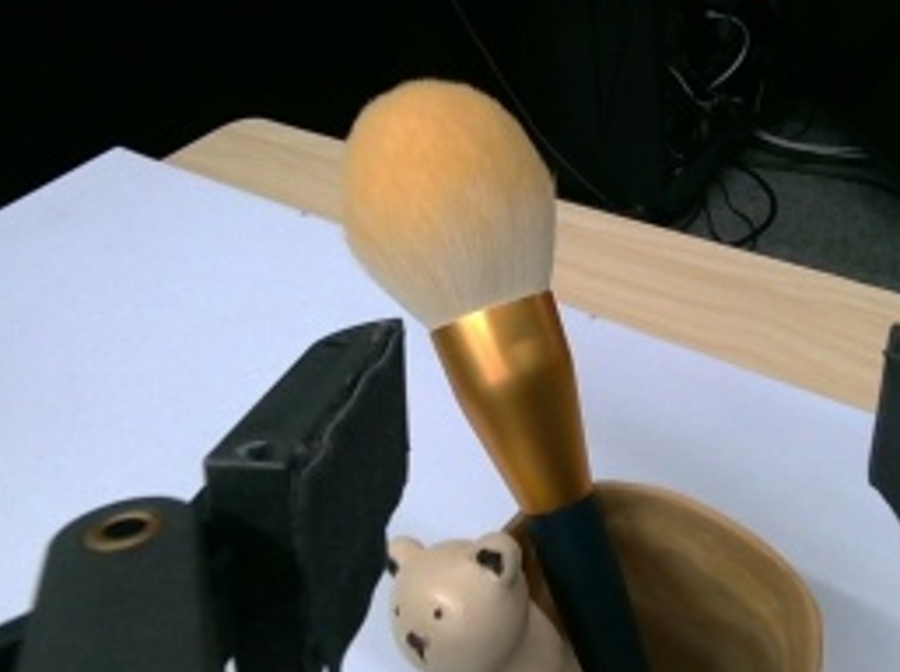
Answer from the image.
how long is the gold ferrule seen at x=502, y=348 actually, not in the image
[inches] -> Roughly 1.7in.
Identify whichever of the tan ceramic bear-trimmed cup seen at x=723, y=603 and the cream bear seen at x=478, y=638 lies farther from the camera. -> The tan ceramic bear-trimmed cup.
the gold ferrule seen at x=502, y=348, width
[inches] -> Roughly 0.9in.
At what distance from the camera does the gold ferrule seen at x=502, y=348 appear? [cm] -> Roughly 15.7cm.
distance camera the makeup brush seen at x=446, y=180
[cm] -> Roughly 14.8cm.
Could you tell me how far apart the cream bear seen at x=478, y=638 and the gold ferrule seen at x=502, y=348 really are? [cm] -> Roughly 5.5cm.
